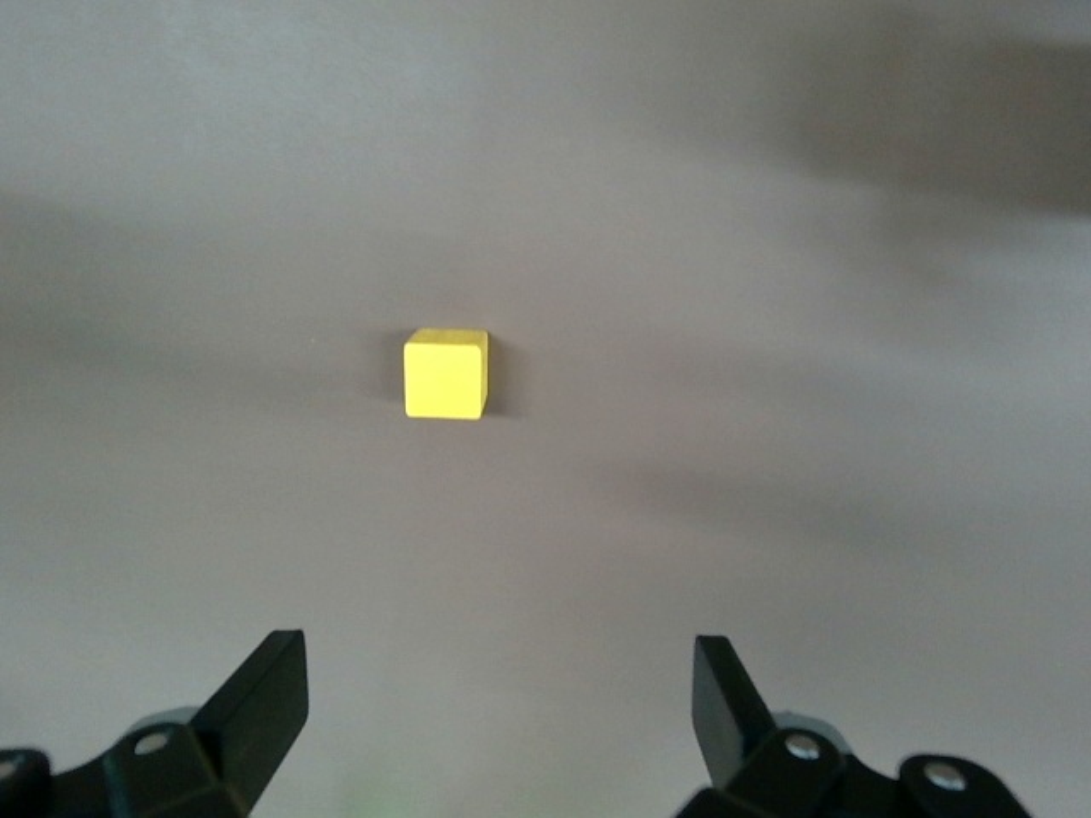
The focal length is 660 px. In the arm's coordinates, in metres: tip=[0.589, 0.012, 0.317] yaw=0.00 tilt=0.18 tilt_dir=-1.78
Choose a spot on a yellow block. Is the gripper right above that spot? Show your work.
Yellow block: pixel (445, 358)
Going straight down, the gripper lands at: (547, 363)
Offset right in the picture ≈ -0.063 m
Offset up in the picture ≈ 0.015 m
Picture right, in the arm's axes = (cos(yaw), sin(yaw)) = (cos(0.00), sin(0.00)) = (1.000, 0.000)
Picture up, in the arm's axes = (-sin(yaw), cos(yaw)) = (0.000, 1.000)
Move = offset right * picture right + offset up * picture up = -0.063 * (1.000, 0.000) + 0.015 * (0.000, 1.000) = (-0.063, 0.015) m
New position = tip + move = (0.589, 0.012) + (-0.063, 0.015) = (0.526, 0.027) m
Distance to move = sqrt((-0.063)^2 + 0.015^2) = 0.065 m
Lined up (within 0.02 m)? 0.065 >= 0.02, so no
